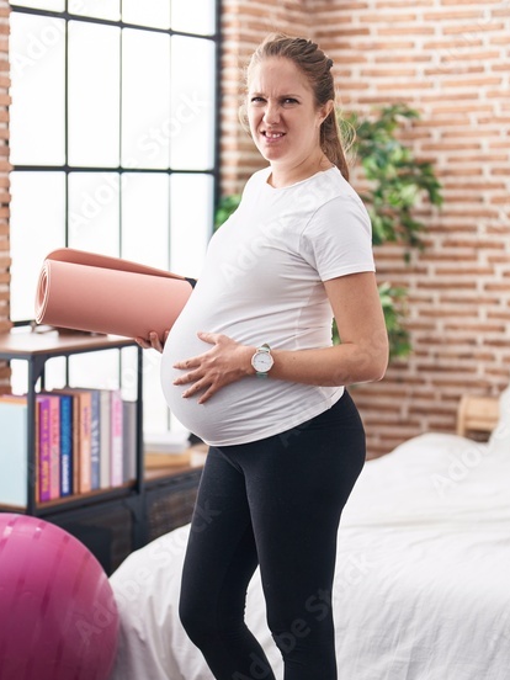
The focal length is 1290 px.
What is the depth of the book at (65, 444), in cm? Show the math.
Edge pixels: (67, 394), (66, 496)
Actual span ≈ 29.8 cm
Span in pixels = √((67 − 66)² + (496 − 394)²) = 102 px
Distance = focal length × actual span / span in pixels = 1290 × 29.8 / 102 = 376.9 cm
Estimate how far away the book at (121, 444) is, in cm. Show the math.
Edge pixels: (117, 391), (116, 486)
Actual span ≈ 29.4 cm
Span in pixels = √((117 − 116)² + (486 − 391)²) = 95 px
Distance = focal length × actual span / span in pixels = 1290 × 29.4 / 95 = 399.2 cm
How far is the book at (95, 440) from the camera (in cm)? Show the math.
Edge pixels: (95, 389), (95, 489)
Actual span ≈ 30.0 cm
Span in pixels = 489 − 389 = 100 px
Distance = focal length × actual span / span in pixels = 1290 × 30.0 / 100 = 387.0 cm
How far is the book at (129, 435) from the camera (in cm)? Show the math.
Edge pixels: (129, 400), (130, 481)
Actual span ≈ 25.6 cm
Span in pixels = √((130 − 129)² + (481 − 400)²) = 81 px
Distance = focal length × actual span / span in pixels = 1290 × 25.6 / 81 = 407.7 cm
